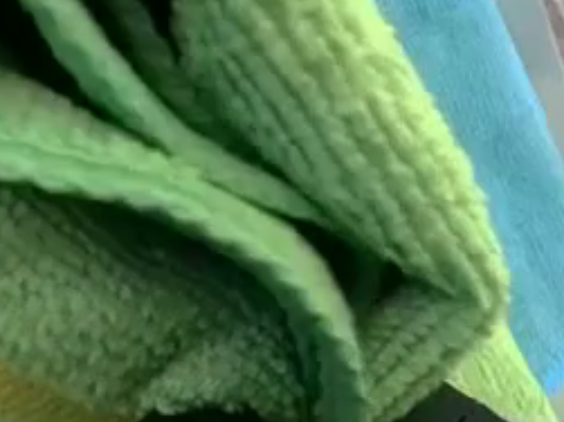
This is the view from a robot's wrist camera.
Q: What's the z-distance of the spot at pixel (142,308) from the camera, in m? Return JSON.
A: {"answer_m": 0.078}
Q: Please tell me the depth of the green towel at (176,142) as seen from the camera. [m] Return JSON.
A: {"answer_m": 0.074}
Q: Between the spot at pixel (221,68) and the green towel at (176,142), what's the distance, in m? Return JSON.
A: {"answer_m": 0.009}
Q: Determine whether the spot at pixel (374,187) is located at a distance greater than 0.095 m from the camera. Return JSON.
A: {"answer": false}
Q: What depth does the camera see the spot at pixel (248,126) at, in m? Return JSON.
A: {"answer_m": 0.074}
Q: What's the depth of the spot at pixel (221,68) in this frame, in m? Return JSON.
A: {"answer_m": 0.072}
